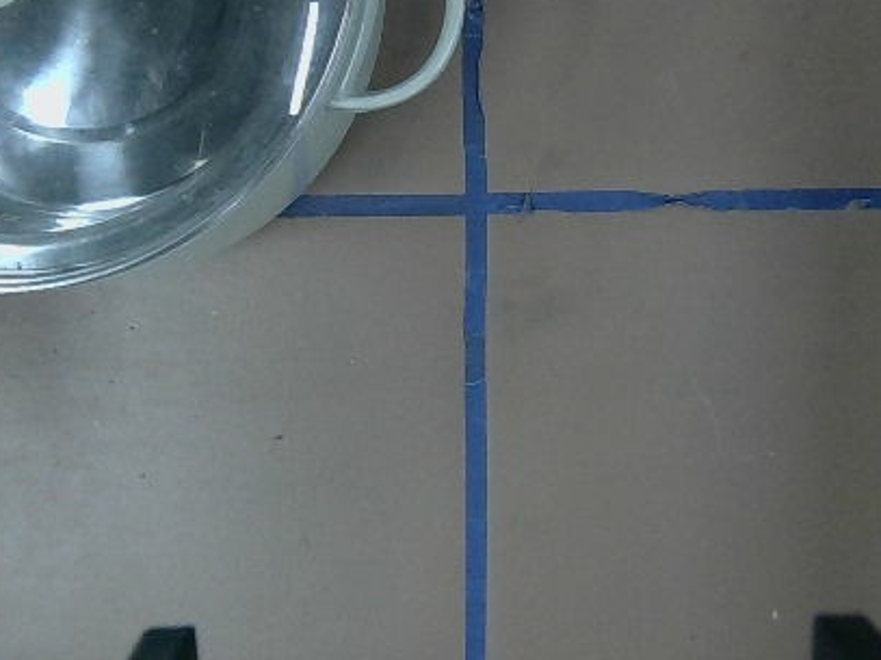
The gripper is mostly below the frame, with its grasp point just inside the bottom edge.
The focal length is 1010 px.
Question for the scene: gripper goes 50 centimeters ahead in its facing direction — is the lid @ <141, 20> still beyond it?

no

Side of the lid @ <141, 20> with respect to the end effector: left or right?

left

